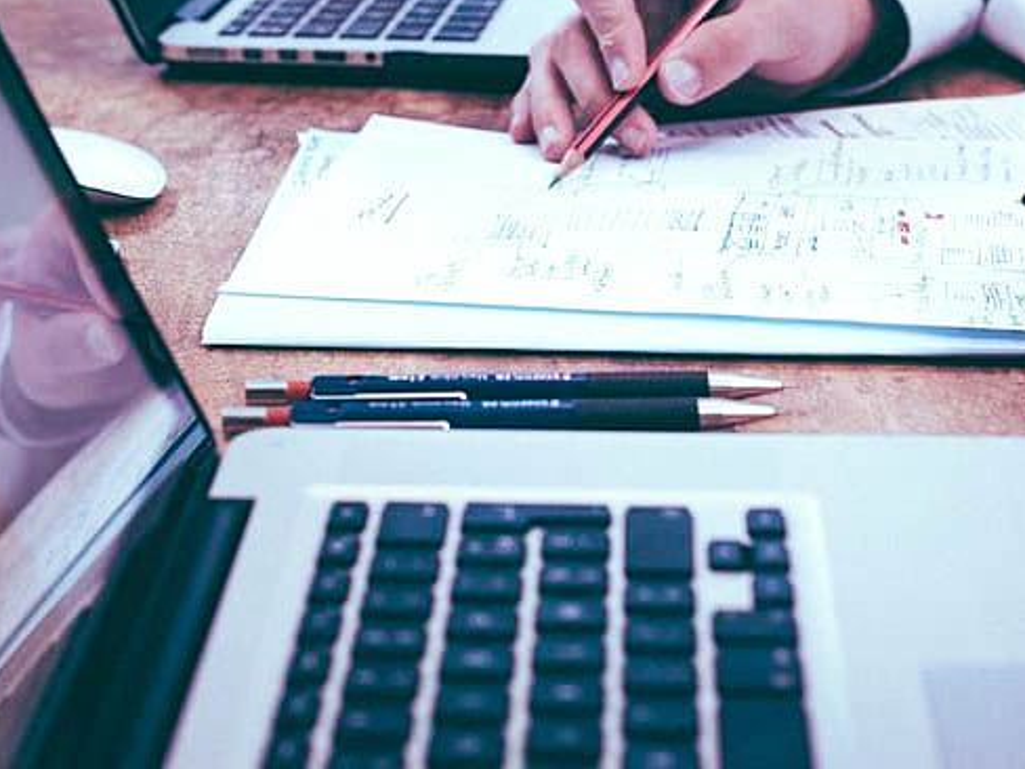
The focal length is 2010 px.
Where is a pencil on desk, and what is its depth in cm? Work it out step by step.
Pixel: (513, 387)
Endpoints: (244, 391), (778, 383)
Size in the image = √((778 - 244)² + (391 - 383)²) = 534 px
Real size ≈ 14.5 cm
Distance = focal length × real size / size in the image = 2010 × 14.5 / 534 = 54.6 cm
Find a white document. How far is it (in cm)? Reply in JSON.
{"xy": [689, 238], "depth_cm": 60.9}
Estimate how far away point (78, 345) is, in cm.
50.7
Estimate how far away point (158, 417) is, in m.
0.52
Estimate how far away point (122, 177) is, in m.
0.65
